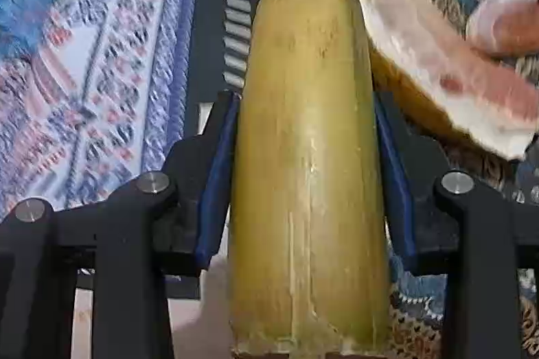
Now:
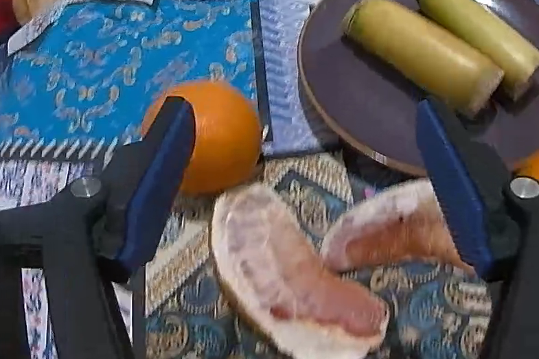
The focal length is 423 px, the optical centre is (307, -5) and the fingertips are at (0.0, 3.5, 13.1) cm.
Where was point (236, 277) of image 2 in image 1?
[396, 50]
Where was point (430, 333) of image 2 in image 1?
out of view
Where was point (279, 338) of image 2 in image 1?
[453, 114]
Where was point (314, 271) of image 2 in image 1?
[468, 51]
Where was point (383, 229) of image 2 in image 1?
[524, 10]
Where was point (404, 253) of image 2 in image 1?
out of view
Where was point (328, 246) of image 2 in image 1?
[476, 28]
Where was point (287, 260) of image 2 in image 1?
[442, 37]
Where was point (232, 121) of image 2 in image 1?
out of view
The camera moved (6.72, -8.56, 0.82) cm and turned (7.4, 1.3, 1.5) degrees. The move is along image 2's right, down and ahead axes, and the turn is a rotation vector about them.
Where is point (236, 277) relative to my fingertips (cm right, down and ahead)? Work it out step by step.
Match in image 1: (396, 50)
Lens distortion: too large to triangulate
Depth ≈ 16.2 cm
Right of the camera ≈ -3.3 cm
Down from the camera ≈ 13.0 cm
From the fingertips = (right, down, depth) − fingertips = (-3.3, 13.0, 16.2) − (0.0, 3.5, 13.1) = (-3.3, 9.5, 3.1) cm
Between the fingers? no
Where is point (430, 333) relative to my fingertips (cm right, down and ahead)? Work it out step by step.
Match in image 1: out of view, so can't triangulate
Depth ≈ 14.7 cm
Right of the camera ≈ 5.9 cm
Down from the camera ≈ 16.1 cm
From the fingertips = (right, down, depth) − fingertips = (5.9, 16.1, 14.7) − (0.0, 3.5, 13.1) = (5.9, 12.6, 1.6) cm
Between the fingers? no
